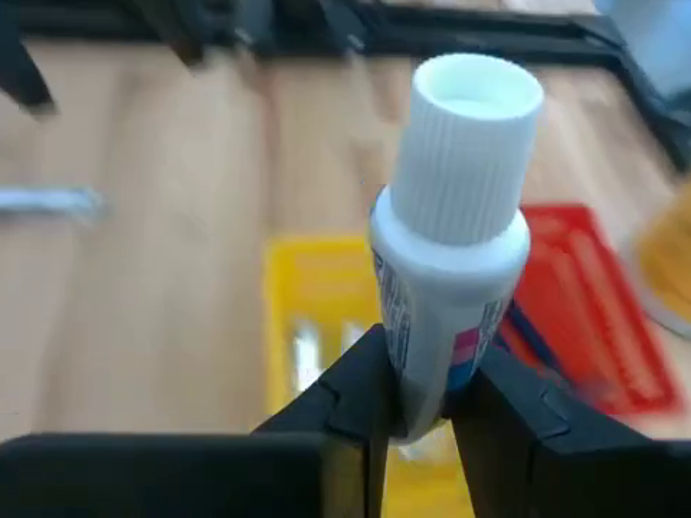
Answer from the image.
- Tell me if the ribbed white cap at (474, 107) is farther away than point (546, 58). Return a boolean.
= False
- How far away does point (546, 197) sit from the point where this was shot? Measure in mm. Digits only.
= 402
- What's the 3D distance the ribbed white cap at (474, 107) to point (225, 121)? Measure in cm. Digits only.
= 39.8
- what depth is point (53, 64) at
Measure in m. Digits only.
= 0.438
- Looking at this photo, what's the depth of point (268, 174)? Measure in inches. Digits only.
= 15.3
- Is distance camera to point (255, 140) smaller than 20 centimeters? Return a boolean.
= False
